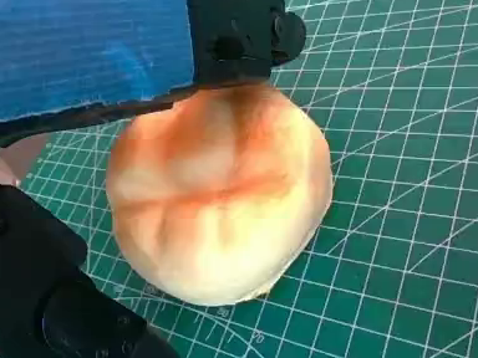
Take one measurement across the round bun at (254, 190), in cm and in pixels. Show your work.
Actual size ≈ 7.1 cm
Edge pixels: (112, 213), (331, 178)
Size in the image = √((331 − 112)² + (213 − 178)²) = 222 px
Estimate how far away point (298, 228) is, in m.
0.14
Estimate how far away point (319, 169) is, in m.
0.15
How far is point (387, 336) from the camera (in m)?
0.14
